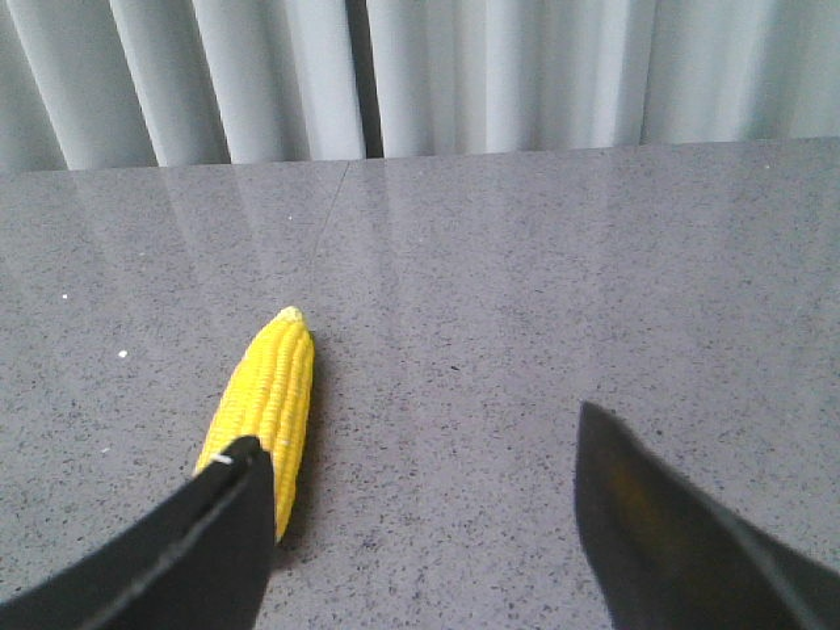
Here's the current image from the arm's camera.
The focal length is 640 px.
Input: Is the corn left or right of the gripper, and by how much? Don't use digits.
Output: Left by three inches.
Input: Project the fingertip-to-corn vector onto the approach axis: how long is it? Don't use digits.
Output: Eight inches.
